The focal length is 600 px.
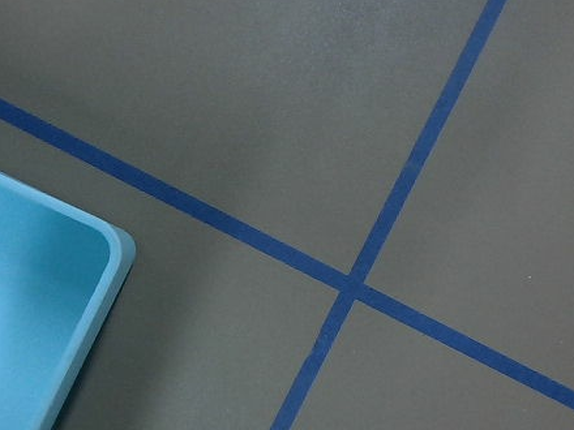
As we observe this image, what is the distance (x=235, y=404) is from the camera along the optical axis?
13.43 inches

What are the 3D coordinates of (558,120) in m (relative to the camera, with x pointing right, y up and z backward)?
(0.162, 0.056, -0.357)

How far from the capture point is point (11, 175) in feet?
1.092

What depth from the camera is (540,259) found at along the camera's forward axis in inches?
13.98

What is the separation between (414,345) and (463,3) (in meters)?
0.203

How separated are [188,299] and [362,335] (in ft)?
0.333

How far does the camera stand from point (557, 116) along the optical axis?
35.7 centimetres

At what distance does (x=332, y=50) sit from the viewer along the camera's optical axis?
1.139 ft

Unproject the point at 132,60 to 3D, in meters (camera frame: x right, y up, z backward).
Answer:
(-0.087, 0.087, -0.339)

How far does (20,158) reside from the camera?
33.4 cm

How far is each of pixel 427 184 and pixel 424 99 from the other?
4.9 centimetres

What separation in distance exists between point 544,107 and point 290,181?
0.158 meters

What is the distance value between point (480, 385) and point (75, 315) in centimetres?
23.6

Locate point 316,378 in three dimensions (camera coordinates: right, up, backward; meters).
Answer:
(0.017, -0.094, -0.345)

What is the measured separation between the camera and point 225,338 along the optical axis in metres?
0.341

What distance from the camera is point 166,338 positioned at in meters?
0.339

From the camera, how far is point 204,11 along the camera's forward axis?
34.2 centimetres

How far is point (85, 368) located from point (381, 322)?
16.9 centimetres
